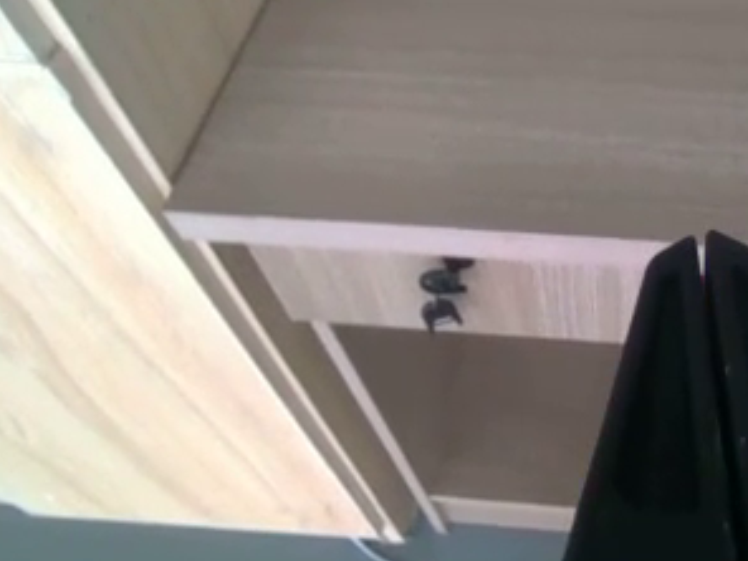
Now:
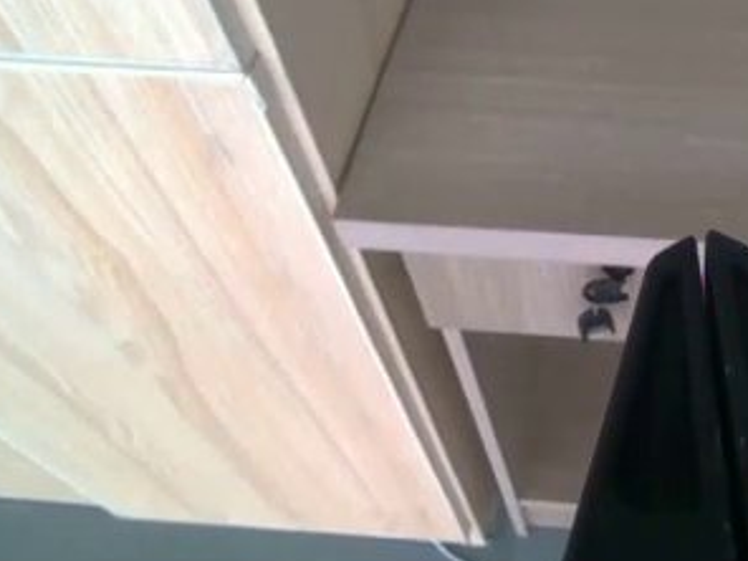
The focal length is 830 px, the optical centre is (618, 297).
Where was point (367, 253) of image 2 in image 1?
[215, 246]
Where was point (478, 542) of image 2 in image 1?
[396, 539]
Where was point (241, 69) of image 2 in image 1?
[36, 60]
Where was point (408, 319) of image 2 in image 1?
[271, 312]
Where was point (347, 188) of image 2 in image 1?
[182, 180]
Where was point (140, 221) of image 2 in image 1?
out of view
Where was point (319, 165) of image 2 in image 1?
[146, 156]
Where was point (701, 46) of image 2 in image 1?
[552, 40]
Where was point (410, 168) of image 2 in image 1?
[248, 160]
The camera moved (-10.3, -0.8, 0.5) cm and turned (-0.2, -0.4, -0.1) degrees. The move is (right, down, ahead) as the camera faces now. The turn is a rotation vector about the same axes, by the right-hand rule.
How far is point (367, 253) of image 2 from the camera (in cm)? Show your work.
Match in image 1: (215, 246)
Lens distortion: small
Without the rotation = (215, 246) rotated by (0.2, 0.4, 0.1) degrees = (222, 243)
Disparity in x = 222 - 367 = -145 px
Pixels from centre = 222 - 618 = -396 px
Depth = (focal length * move right - pixels from centre * move ahead) / disparity = (830 * (-10.3) - (-396) * 0.5) / (-145) = (-8549 - (-198)) / (-145) = -8351 / (-145) = 57.6 cm
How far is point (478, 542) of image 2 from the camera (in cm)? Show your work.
Match in image 1: (396, 539)
Lens distortion: small
Without the rotation = (396, 539) rotated by (0.2, 0.4, 0.1) degrees = (402, 535)
Disparity in x = 402 - 478 = -76 px
Pixels from centre = 402 - 618 = -216 px
Depth = (focal length * move right - pixels from centre * move ahead) / disparity = (830 * (-10.3) - (-216) * 0.5) / (-76) = (-8549 - (-108)) / (-76) = -8441 / (-76) = 111.1 cm
